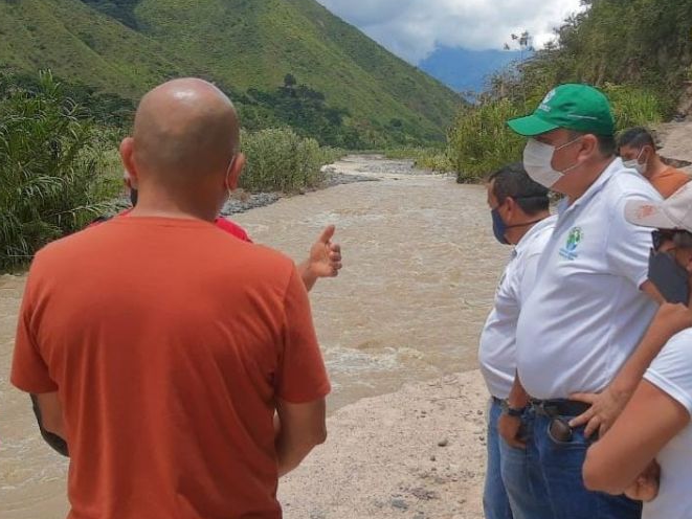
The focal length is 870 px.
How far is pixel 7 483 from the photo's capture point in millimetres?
5887

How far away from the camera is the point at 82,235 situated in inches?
63.9

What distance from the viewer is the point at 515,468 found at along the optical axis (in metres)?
2.79

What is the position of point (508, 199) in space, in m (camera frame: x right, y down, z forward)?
(0.61, -0.23, 3.31)

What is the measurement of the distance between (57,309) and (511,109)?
2499cm

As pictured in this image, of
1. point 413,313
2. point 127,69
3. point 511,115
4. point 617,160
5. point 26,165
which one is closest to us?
point 617,160

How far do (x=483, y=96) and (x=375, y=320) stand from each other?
20219mm

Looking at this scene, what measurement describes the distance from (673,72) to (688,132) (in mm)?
8432

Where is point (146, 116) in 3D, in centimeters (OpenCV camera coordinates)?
(-38, -27, 165)

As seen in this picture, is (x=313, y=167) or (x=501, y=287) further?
(x=313, y=167)

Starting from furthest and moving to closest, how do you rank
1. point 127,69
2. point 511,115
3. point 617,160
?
point 127,69 > point 511,115 > point 617,160

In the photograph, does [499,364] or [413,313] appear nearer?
[499,364]

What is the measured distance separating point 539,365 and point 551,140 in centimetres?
73

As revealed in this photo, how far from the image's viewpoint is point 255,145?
954 inches

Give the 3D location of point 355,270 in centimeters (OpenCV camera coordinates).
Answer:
(14, 17, 1316)

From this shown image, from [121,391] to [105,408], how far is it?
0.16 feet

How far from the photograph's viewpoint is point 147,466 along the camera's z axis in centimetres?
160

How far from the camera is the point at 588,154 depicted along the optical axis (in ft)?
8.89

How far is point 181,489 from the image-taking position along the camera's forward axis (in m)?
1.59

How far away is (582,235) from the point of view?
251cm

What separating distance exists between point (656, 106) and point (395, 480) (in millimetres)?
19314

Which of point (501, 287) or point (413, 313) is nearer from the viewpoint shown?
point (501, 287)

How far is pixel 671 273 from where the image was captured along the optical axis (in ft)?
6.83
